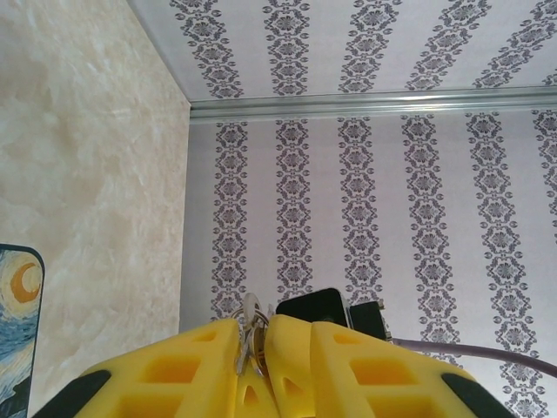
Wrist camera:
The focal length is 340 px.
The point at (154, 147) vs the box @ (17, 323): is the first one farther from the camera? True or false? true
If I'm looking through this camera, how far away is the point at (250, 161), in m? ~0.744 m
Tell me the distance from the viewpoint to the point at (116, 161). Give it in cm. ~40.3 cm
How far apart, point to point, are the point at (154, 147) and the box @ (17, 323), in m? ~0.383 m
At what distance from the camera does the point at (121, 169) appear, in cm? ~41.4 cm
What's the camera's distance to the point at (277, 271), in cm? ~69.0 cm
